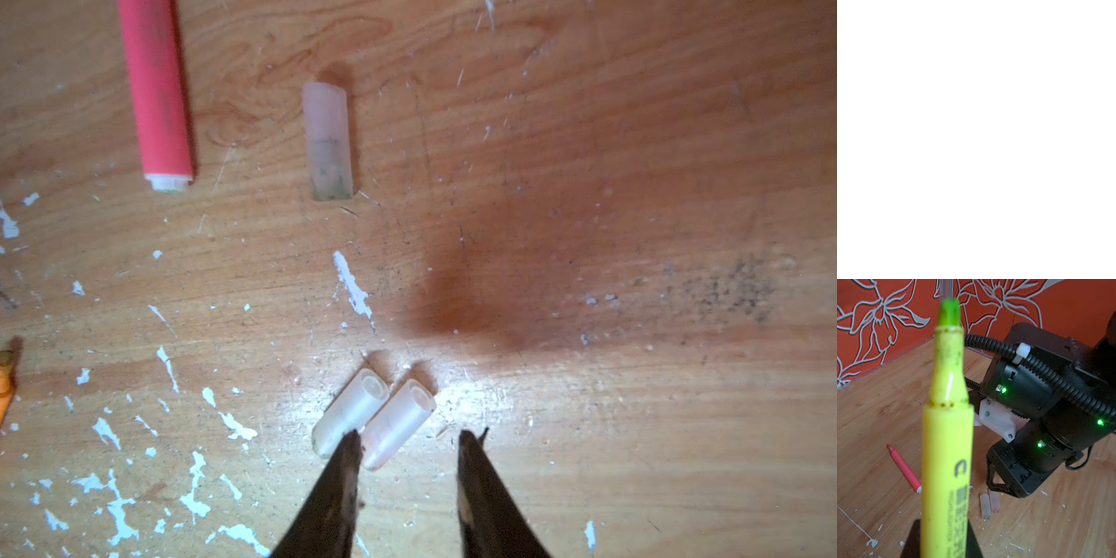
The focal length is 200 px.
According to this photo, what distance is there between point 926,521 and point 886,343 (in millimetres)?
655

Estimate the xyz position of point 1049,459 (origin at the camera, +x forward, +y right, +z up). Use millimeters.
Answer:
(239, 75, -41)

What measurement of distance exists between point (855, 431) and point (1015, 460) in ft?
1.156

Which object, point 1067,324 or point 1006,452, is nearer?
point 1006,452

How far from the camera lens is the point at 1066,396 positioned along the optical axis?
16.8 cm

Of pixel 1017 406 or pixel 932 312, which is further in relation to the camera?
pixel 932 312

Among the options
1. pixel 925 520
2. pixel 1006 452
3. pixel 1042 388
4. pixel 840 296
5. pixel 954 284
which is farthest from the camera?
pixel 954 284

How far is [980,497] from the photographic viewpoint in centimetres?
36.0

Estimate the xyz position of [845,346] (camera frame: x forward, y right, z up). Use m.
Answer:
(0.487, -0.358, 0.183)

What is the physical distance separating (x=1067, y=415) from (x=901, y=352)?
0.614m

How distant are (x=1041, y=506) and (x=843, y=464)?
1.226 ft

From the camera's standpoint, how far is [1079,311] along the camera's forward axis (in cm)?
55.9

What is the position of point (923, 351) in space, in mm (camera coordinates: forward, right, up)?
(660, -182, 215)

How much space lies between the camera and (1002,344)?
16.7 centimetres

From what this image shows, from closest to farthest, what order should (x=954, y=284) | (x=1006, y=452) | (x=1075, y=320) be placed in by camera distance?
1. (x=1006, y=452)
2. (x=1075, y=320)
3. (x=954, y=284)

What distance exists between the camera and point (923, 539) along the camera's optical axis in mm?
61

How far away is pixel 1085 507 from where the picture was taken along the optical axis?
1.273ft

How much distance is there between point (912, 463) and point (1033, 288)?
532 millimetres

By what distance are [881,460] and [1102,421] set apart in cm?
35.6

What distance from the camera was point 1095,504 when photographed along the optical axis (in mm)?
395

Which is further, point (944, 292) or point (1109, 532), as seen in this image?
point (944, 292)

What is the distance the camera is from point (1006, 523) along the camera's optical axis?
347 millimetres

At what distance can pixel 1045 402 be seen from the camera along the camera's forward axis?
0.188 m
